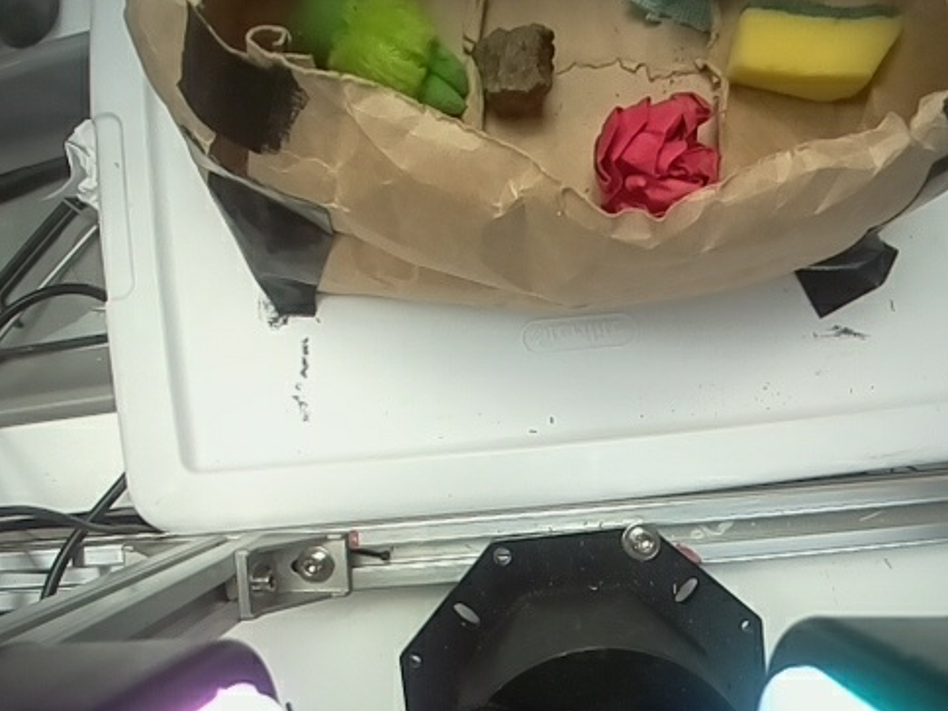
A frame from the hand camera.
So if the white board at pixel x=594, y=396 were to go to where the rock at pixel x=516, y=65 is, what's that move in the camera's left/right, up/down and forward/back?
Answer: left by 3.6 centimeters / up by 12.9 centimeters / back by 3.9 centimeters
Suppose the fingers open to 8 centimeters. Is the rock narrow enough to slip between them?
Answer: yes
